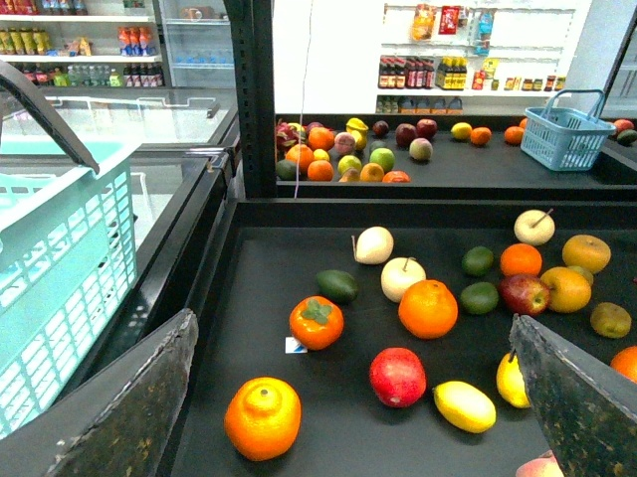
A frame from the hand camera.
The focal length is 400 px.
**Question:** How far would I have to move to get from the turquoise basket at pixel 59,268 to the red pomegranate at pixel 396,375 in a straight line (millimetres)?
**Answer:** 420 millimetres.

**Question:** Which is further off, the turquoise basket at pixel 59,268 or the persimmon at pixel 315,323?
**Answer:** The persimmon.

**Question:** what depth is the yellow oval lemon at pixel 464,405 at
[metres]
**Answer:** 0.530 metres.

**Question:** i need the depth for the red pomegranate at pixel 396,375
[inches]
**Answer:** 21.4 inches.

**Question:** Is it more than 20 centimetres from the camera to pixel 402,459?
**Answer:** Yes.

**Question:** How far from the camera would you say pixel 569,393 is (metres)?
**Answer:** 0.080 metres.

